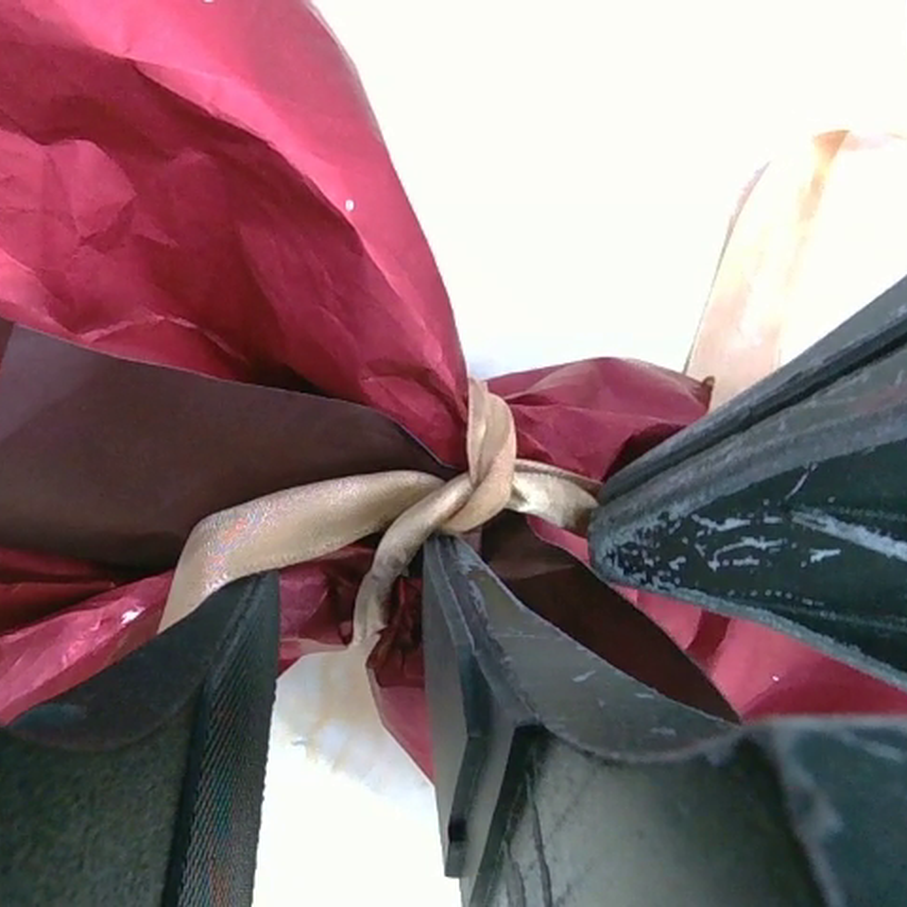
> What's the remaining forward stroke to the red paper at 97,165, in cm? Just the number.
4.7
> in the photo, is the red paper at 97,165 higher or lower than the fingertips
higher
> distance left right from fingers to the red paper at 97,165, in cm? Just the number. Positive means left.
+4.5
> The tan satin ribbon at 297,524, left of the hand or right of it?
left
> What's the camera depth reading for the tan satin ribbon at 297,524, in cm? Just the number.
13.4
